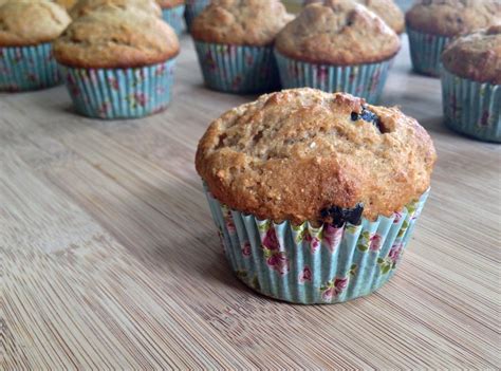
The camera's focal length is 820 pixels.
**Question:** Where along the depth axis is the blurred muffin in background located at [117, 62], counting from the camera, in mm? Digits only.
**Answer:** 416

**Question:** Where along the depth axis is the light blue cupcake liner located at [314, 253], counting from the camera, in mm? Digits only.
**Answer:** 258

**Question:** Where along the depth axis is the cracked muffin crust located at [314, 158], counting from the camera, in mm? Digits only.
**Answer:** 258

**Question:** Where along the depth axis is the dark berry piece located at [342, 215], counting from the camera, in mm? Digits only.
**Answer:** 252

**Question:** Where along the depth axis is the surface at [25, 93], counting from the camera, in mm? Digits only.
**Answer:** 480

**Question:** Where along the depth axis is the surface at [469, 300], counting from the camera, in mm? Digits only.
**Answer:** 275

